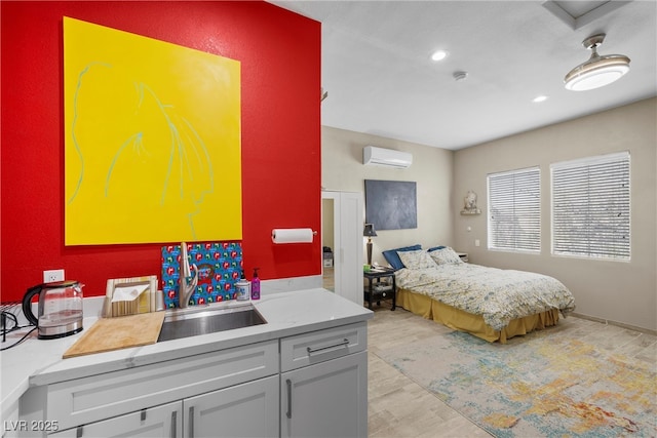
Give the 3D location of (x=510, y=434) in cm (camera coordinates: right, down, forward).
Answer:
(121, 143, 192)

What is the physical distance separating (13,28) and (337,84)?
2411 mm

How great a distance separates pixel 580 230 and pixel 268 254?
456 centimetres

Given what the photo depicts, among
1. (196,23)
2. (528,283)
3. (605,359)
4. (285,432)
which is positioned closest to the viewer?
(285,432)

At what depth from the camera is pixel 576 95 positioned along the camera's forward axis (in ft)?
11.2

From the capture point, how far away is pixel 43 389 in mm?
953

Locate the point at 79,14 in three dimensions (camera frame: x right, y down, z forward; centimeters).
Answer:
(-129, -106, 150)

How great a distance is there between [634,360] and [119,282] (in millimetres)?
4470

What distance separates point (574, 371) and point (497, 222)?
302 centimetres

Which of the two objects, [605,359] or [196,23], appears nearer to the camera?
[196,23]

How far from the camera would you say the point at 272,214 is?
1.95 meters

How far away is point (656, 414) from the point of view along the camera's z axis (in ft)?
6.84

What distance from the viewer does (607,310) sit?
3840 millimetres

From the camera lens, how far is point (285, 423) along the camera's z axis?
1.32m

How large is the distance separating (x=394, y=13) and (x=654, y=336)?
4.63m

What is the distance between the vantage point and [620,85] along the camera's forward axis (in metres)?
3.14

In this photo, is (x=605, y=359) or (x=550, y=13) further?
(x=605, y=359)

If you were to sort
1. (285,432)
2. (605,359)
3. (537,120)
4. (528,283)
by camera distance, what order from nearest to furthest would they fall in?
(285,432) → (605,359) → (528,283) → (537,120)

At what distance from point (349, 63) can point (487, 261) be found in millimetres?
4392

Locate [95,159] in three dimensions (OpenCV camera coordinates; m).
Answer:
(-1.20, -0.31, 1.50)

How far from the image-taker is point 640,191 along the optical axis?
356 cm

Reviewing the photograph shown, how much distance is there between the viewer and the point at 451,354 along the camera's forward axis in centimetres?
304

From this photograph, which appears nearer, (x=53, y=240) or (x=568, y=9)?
(x=53, y=240)
